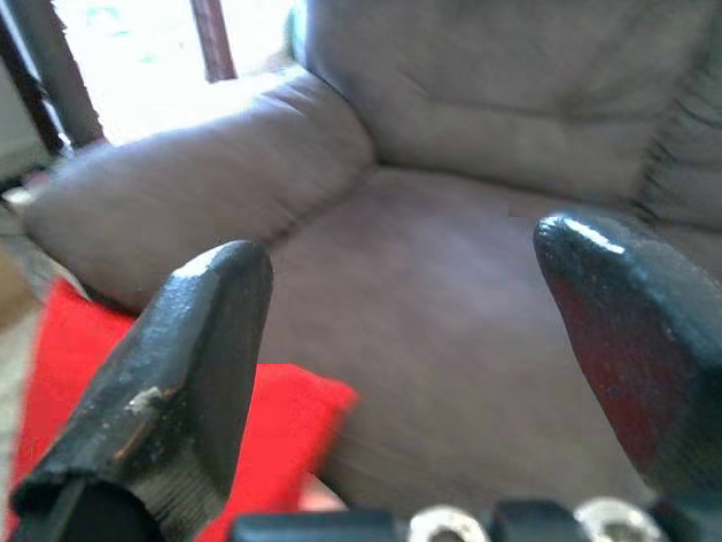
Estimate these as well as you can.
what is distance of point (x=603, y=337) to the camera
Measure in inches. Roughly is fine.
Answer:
Roughly 3 inches.
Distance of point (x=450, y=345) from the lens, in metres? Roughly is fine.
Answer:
Roughly 0.52 metres.
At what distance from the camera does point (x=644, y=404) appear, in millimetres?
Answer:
Roughly 70 millimetres.
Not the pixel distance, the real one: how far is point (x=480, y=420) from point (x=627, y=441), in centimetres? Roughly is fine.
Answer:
Roughly 42 centimetres.
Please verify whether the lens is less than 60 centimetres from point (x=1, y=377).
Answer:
Nope.
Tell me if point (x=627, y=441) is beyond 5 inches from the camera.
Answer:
Nope.
